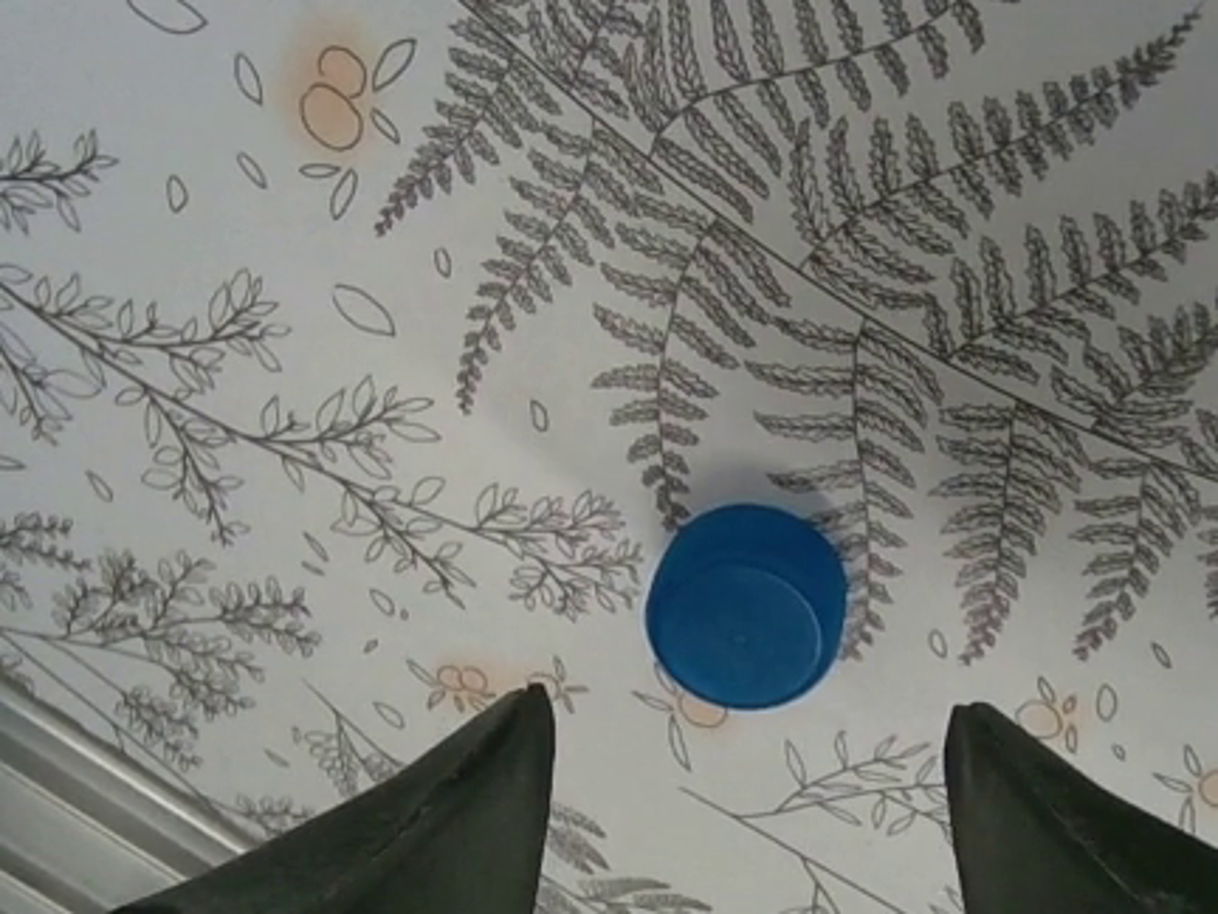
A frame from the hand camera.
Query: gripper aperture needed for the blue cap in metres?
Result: 0.029 m
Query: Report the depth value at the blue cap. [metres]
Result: 0.162 m
